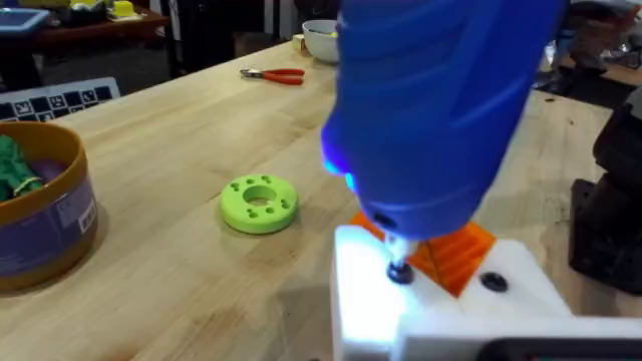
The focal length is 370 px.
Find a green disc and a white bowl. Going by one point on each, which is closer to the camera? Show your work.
Green disc: pixel (259, 199), depth ≈ 43.7 cm
White bowl: pixel (319, 41), depth ≈ 83.0 cm
Depths: 43.7 < 83.0
Closer: green disc
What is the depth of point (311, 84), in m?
0.760
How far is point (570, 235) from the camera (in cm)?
43.4
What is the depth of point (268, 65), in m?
0.829
